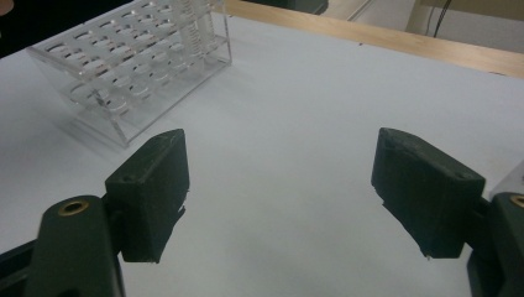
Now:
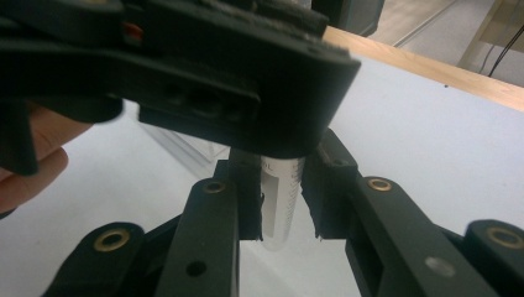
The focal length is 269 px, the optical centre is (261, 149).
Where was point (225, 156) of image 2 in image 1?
[141, 141]
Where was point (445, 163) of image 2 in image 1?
[354, 115]
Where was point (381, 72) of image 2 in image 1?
[300, 40]
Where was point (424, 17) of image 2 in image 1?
out of view
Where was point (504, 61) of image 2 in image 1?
[450, 22]
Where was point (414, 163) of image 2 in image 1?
[325, 119]
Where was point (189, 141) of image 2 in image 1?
[106, 132]
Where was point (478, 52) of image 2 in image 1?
[422, 16]
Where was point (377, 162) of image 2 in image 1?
[290, 123]
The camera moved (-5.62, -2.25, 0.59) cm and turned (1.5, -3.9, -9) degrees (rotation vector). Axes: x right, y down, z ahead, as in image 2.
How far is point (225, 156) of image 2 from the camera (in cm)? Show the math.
Match in image 1: (141, 141)
Lens distortion: small
Corrected for the turn = (141, 141) rotated by (-1.5, 3.9, 9) degrees = (164, 131)
Shift in x = 164 - 225 = -61 px
Pixels from centre = 164 - 261 = -97 px
Depth = (focal length × move right - pixels from centre × move ahead) / shift = (269 × (-5.62) - (-97) × 0.59) / (-61) = (-1511.78 - (-57.23)) / (-61) = -1454.55 / (-61) = 23.8 cm
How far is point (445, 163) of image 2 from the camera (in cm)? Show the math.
Match in image 1: (354, 115)
Lens distortion: small
Corrected for the turn = (354, 115) rotated by (-1.5, 3.9, 9) degrees = (378, 138)
Shift in x = 378 - 445 = -67 px
Pixels from centre = 378 - 261 = 117 px
Depth = (focal length × move right - pixels from centre × move ahead) / shift = (269 × (-5.62) - 117 × 0.59) / (-67) = (-1511.78 - 69.03) / (-67) = -1580.81 / (-67) = 23.6 cm
